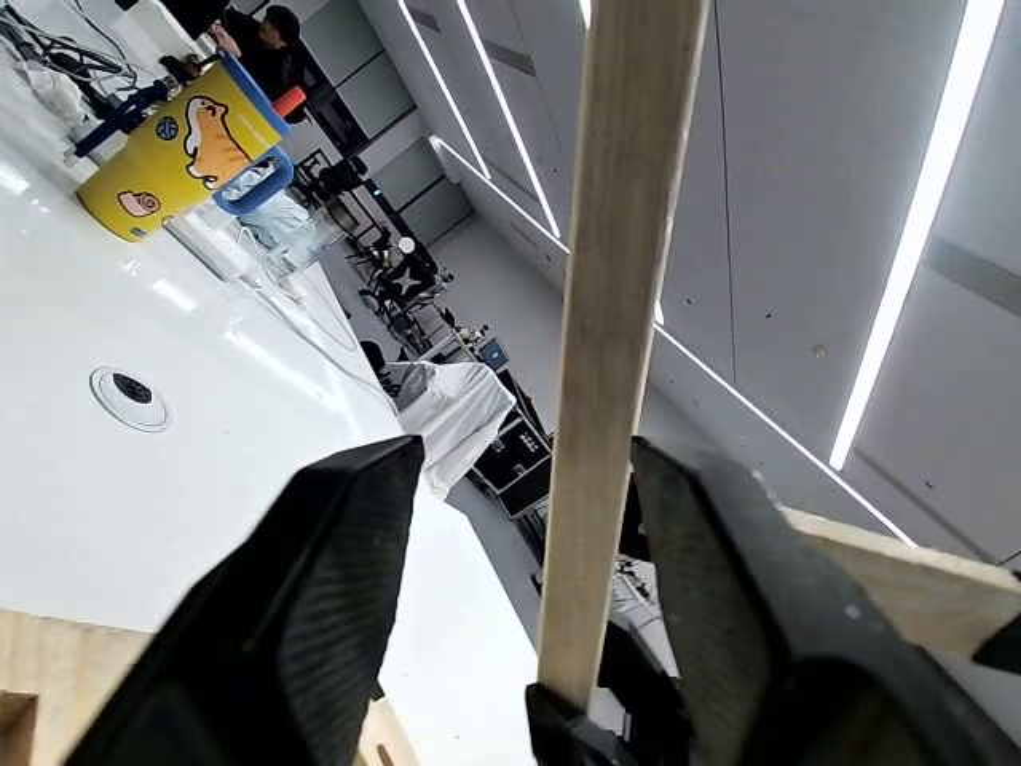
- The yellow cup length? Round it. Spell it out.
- twenty-one centimetres
